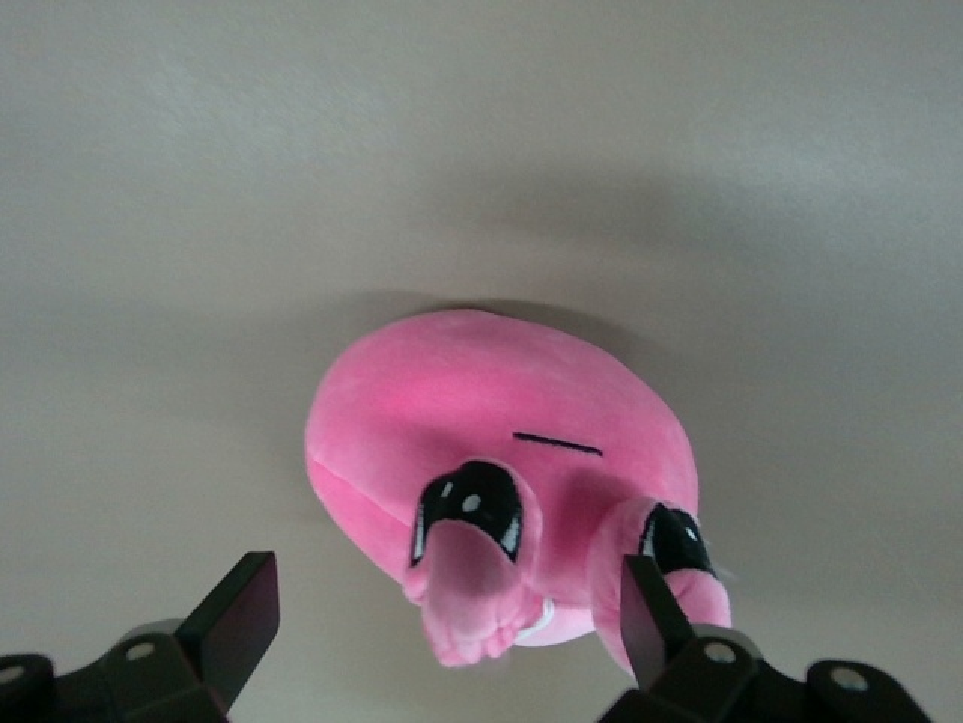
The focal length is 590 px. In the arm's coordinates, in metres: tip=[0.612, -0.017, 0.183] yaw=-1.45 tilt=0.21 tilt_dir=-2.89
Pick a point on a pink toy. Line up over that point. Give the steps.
Pink toy: pixel (489, 455)
Where the gripper would land: (450, 564)
Offset right in the picture: about 0.013 m
Offset up in the picture: about 0.010 m
Picture right, in the arm's axes = (cos(yaw), sin(yaw)) = (cos(-1.45), sin(-1.45)) = (0.121, -0.993)
Picture up, in the arm's axes = (-sin(yaw), cos(yaw)) = (0.993, 0.121)
Move = offset right * picture right + offset up * picture up = 0.013 * (0.121, -0.993) + 0.010 * (0.993, 0.121) = (0.012, -0.012) m
Target = tip + move = (0.612, -0.017) + (0.012, -0.012) = (0.624, -0.029) m
Distance to move = sqrt(0.012^2 + (-0.012)^2) = 0.017 m
Lined up to begin with (within 0.02 m)? 0.017 < 0.02, so yes
